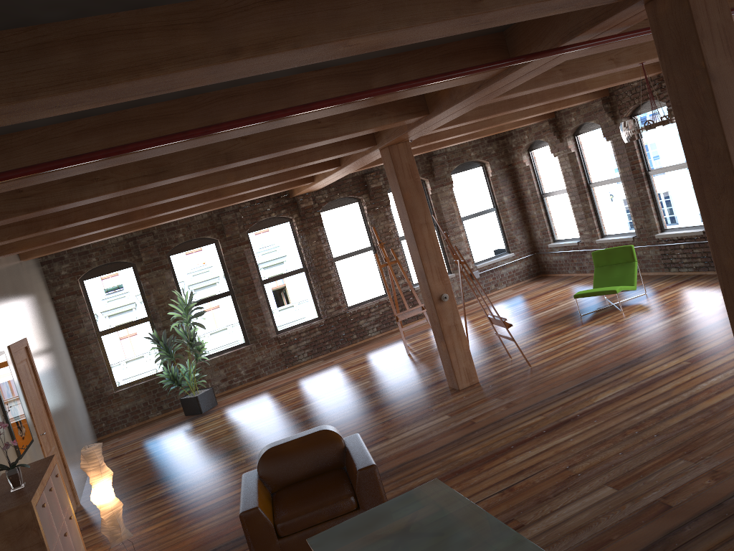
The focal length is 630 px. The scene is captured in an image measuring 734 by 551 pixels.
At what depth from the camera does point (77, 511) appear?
745cm

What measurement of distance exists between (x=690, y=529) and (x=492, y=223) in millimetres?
10154

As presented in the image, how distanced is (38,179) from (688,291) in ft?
28.0

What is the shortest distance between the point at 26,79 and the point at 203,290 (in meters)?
9.58

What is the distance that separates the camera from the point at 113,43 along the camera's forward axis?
245 centimetres

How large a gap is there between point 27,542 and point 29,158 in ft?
8.09

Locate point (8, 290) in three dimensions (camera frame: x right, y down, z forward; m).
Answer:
(-4.24, 0.52, 7.51)

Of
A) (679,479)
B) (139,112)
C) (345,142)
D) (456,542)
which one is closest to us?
(456,542)

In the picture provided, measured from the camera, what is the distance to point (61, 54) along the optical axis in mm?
2382

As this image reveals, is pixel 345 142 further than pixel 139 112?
Yes

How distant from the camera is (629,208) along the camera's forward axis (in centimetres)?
1097

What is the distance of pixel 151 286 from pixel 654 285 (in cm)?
842

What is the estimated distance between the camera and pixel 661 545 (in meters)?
3.75

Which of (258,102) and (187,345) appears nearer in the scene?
(258,102)

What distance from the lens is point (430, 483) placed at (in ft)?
13.7

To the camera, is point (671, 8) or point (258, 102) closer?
point (671, 8)

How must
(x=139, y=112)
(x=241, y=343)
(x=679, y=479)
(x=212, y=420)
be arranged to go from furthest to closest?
(x=241, y=343)
(x=212, y=420)
(x=679, y=479)
(x=139, y=112)

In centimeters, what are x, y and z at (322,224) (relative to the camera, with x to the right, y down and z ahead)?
(-85, -41, 1228)

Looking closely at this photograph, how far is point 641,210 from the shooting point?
10687 mm

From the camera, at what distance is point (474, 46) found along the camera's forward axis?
15.3ft

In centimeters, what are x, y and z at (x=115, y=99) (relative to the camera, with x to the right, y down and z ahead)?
(-105, -61, 264)

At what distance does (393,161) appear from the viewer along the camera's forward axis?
7.59m

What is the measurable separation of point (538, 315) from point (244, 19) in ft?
28.5
